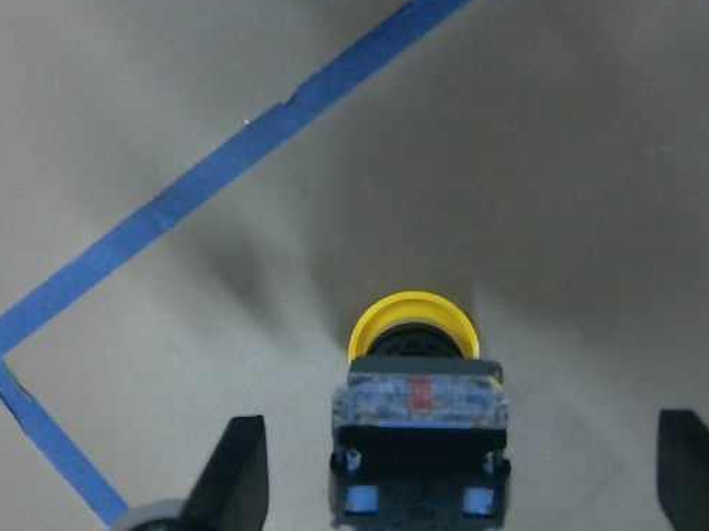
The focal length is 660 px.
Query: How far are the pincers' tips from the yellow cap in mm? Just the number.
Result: 44
